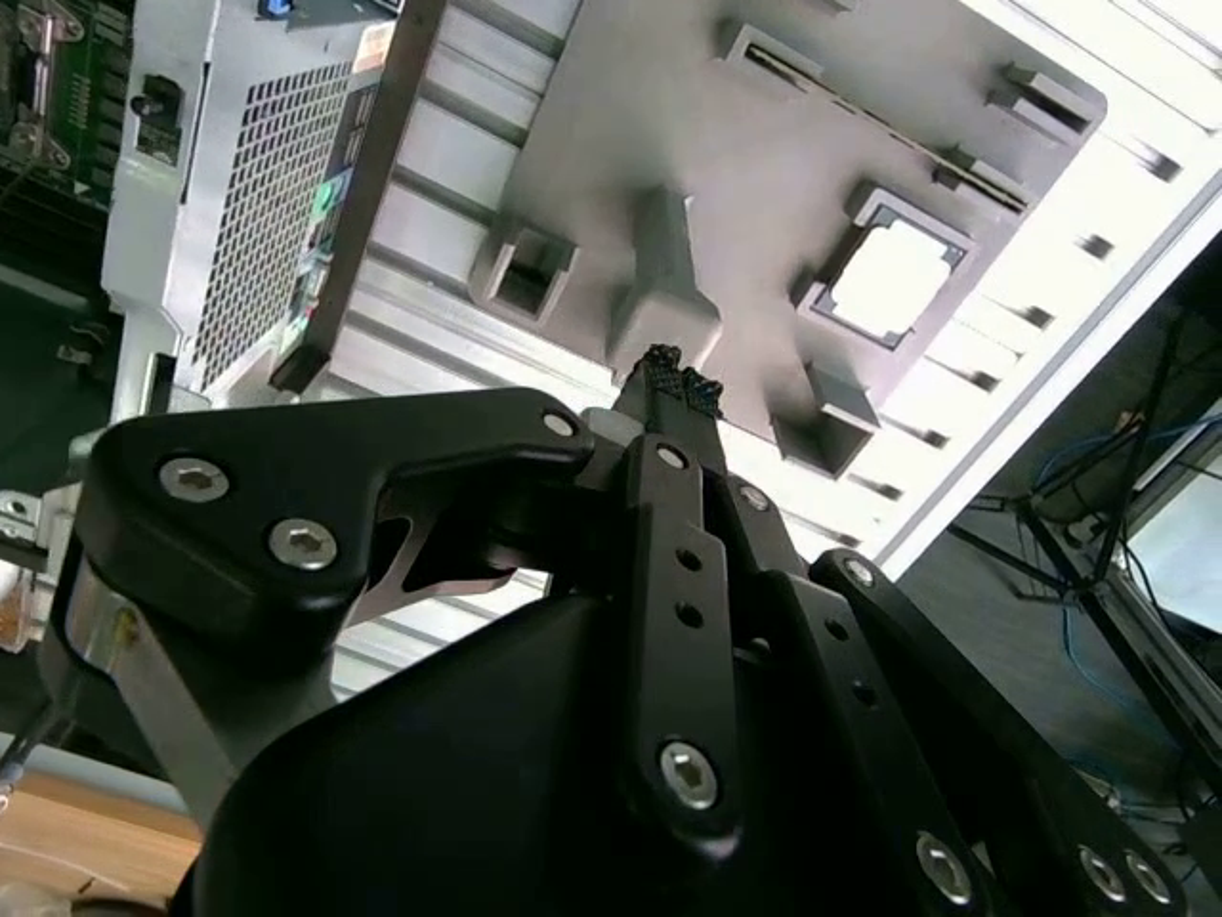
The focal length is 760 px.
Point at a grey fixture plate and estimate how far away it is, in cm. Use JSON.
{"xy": [642, 113], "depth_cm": 32.6}
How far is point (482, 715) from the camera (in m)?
0.068
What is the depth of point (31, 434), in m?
0.282
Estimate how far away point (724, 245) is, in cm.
35.4
